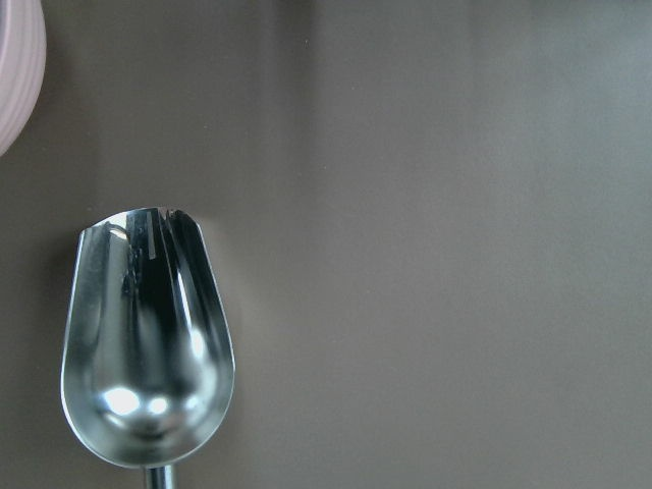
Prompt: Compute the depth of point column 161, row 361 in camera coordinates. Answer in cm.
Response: I'd say 27.7 cm.

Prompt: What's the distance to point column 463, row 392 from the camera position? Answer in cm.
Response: I'd say 31.6 cm.

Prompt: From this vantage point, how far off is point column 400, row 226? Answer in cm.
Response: Maybe 30.6 cm.

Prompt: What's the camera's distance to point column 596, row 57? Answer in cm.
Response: Depth: 30.6 cm.

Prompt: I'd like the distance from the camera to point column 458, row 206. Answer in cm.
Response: 30.7 cm, roughly.

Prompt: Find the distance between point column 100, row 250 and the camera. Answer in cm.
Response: 27.6 cm from the camera.

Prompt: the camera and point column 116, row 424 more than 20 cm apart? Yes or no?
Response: yes

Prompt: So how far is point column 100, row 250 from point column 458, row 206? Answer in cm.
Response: About 22.3 cm, straight-line.

